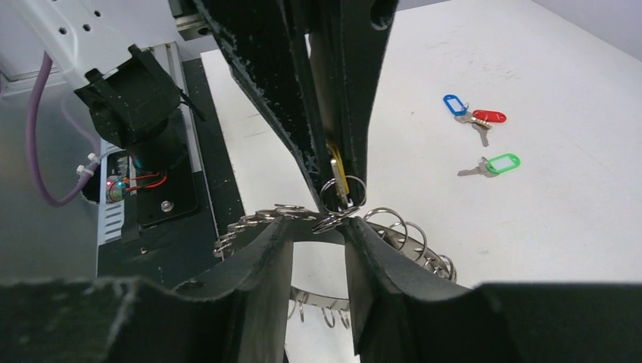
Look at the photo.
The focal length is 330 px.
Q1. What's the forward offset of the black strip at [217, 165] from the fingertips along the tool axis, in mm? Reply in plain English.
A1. 216 mm.

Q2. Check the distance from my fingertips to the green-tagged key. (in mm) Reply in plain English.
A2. 364 mm from the fingertips.

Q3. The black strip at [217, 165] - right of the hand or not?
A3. no

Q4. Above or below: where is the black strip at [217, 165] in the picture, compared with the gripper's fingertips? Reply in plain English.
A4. The black strip at [217, 165] appears above the gripper's fingertips in the picture.

